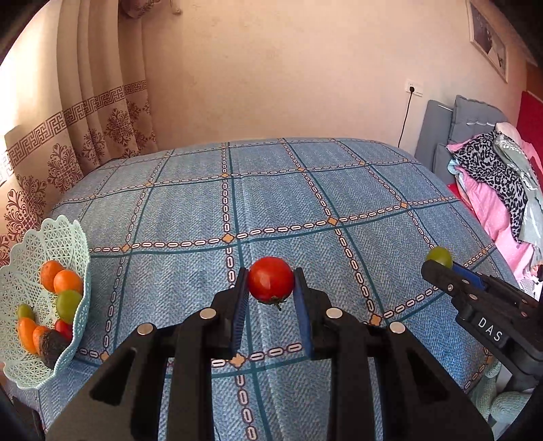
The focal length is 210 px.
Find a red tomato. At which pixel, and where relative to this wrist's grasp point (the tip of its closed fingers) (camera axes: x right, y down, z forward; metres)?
(270,278), offset (0.001, -0.006, -0.025)

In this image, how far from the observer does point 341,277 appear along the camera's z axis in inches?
7.54

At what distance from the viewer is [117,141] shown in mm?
535

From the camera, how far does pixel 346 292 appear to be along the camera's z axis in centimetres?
18.0

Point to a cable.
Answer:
(409, 101)

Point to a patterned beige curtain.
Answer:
(85, 135)

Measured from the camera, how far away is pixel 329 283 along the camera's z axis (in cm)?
18.8

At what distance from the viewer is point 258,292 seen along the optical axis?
0.351 ft

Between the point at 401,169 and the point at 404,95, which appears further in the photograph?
the point at 404,95

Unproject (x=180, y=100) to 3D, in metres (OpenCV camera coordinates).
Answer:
(-0.427, -0.579, 0.809)

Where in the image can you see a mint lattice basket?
(73, 237)

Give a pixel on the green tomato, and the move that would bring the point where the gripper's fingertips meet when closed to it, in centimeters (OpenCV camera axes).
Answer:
(439,256), offset (14.6, -0.5, 0.4)

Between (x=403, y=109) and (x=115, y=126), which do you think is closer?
(x=115, y=126)

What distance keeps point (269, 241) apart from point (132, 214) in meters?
0.189

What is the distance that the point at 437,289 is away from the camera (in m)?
0.169

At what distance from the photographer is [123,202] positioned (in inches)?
10.13

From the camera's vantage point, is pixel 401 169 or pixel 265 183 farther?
pixel 401 169

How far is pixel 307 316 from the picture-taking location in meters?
0.079

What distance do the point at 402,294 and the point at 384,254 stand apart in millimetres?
53

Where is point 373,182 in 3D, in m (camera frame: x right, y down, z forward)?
(0.170, -0.065, 0.308)

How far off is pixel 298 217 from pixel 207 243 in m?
0.110

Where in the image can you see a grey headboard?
(441,135)

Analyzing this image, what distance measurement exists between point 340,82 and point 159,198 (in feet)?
3.464
